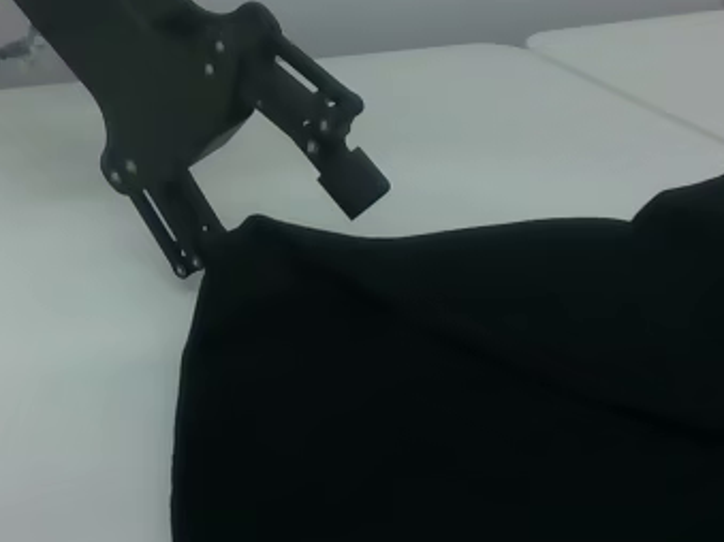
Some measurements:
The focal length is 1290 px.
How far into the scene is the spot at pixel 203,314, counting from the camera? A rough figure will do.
Approximately 45 centimeters.
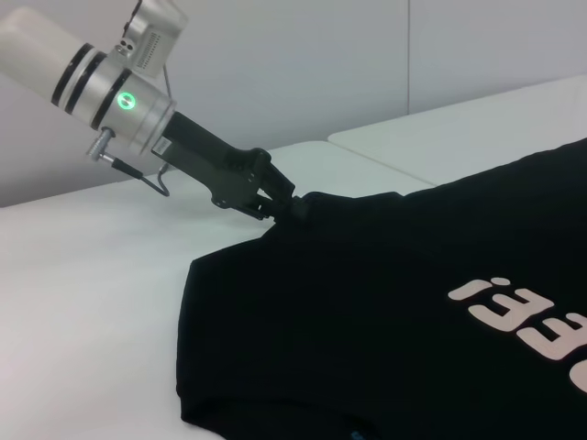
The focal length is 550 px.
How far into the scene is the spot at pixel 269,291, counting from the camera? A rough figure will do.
Approximately 43 centimeters.
